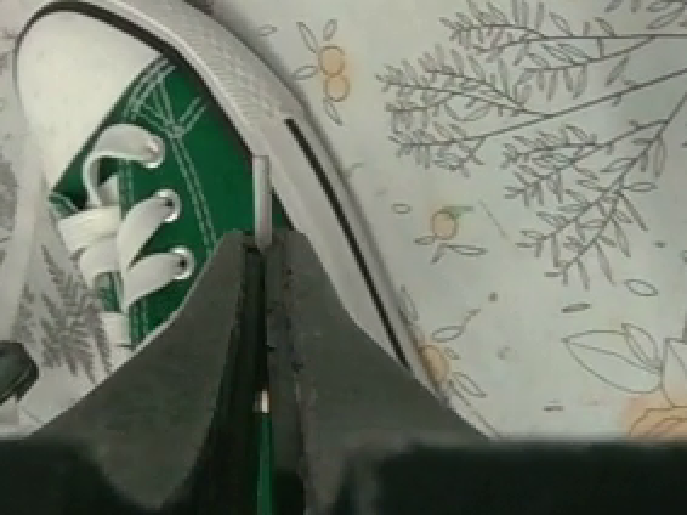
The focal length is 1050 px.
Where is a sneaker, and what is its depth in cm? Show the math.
Pixel: (159, 105)
Endpoints: (78, 263), (323, 149)
Apparent size = sqrt((323 - 78)**2 + (263 - 149)**2) = 270 px
Actual size ~ 8.3 cm
Depth = focal length * actual size / apparent size = 1050 * 8.3 / 270 = 32.3 cm
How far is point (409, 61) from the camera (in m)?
0.288
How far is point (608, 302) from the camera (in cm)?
25.4
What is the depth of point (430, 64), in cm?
28.2
